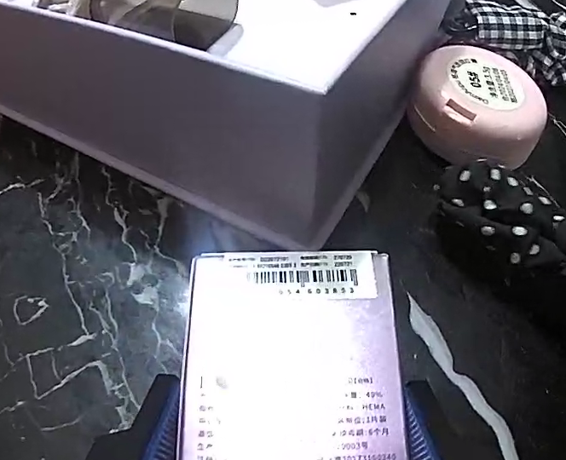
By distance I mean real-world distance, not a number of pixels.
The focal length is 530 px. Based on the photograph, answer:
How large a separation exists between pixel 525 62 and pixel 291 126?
13.6cm

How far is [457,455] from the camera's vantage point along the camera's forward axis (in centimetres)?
8.7

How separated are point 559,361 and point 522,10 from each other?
140mm

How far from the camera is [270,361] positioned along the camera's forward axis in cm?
11.6

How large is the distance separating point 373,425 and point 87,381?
0.075 metres

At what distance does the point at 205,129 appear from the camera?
0.432ft

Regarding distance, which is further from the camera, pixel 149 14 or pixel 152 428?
pixel 149 14

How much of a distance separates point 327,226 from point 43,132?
0.112m

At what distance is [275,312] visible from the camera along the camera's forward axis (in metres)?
0.123

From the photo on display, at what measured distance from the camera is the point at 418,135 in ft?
0.579

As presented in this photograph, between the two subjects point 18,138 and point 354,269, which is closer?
point 354,269

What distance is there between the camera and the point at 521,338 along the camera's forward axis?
0.451ft

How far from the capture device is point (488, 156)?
0.533ft

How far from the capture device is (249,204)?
0.483 ft

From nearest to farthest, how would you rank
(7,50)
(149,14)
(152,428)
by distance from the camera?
(152,428)
(7,50)
(149,14)

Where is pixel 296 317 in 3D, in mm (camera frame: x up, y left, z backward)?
(-21, -3, -123)

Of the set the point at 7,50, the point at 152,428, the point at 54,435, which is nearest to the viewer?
the point at 152,428

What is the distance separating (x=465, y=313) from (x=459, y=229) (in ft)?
0.081

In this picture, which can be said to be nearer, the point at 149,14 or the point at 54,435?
the point at 54,435

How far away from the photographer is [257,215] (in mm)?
150

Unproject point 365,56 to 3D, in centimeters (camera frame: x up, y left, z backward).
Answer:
(4.1, -1.9, -11.9)

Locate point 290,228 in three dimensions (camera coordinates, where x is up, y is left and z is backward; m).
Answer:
(0.000, -0.002, -0.146)

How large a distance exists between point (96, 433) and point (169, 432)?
0.104ft
